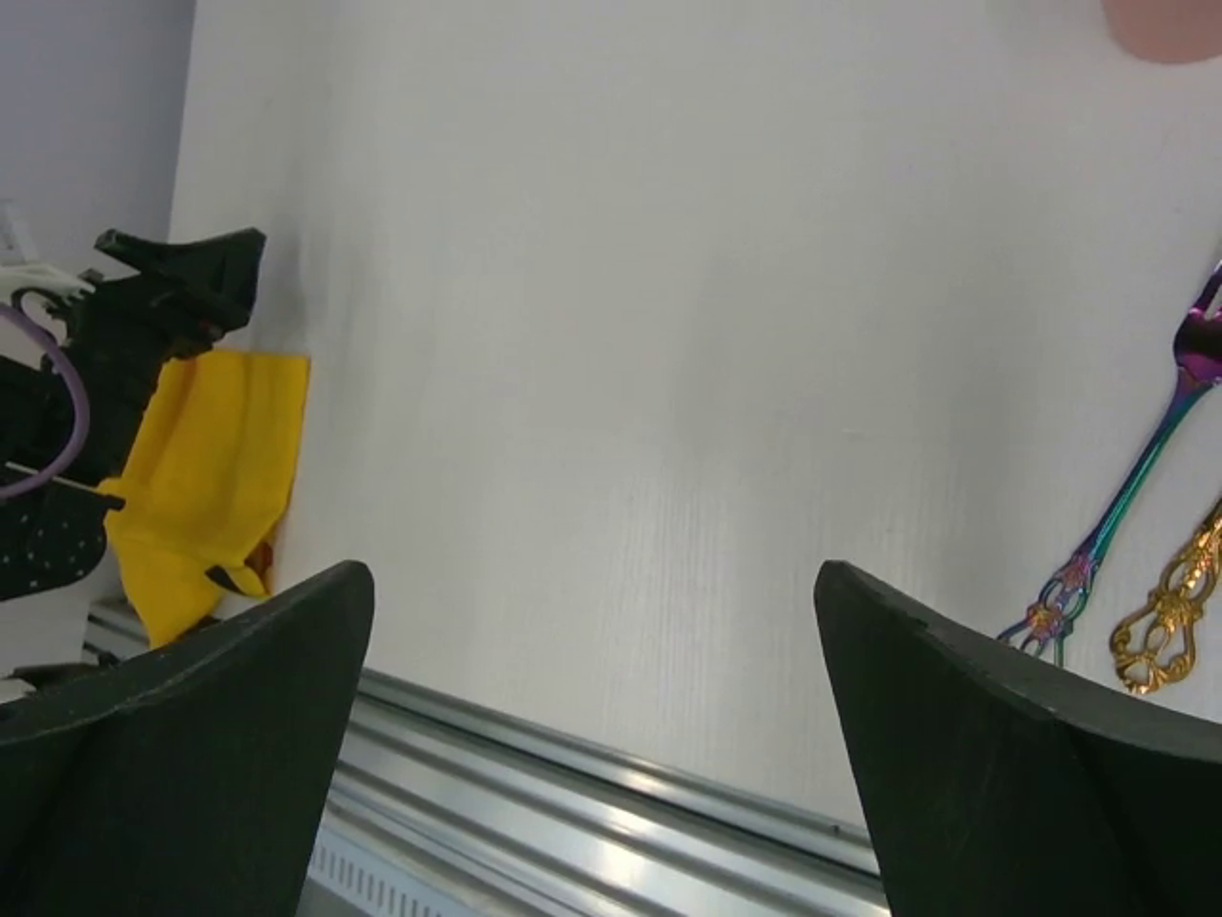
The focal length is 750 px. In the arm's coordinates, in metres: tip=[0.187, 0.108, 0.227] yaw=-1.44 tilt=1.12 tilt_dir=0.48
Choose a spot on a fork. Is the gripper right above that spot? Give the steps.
Fork: pixel (1058, 606)
Spot straight below the gripper: (885, 567)
Gap right in the picture ~ 0.065 m
Gap up in the picture ~ -0.016 m
Picture right, in the arm's axes = (cos(yaw), sin(yaw)) = (cos(-1.44), sin(-1.44)) = (0.130, -0.991)
Picture up, in the arm's axes = (-sin(yaw), cos(yaw)) = (0.991, 0.130)
Move = gap right * picture right + gap up * picture up = 0.065 * (0.130, -0.991) + (-0.016) * (0.991, 0.130) = (-0.007, -0.066) m
Goal = tip + move = (0.187, 0.108) + (-0.007, -0.066) = (0.180, 0.042) m
Distance to move = sqrt((-0.007)**2 + (-0.066)**2) = 0.066 m
Lined up (within 0.02 m)? 0.066 >= 0.02, so no
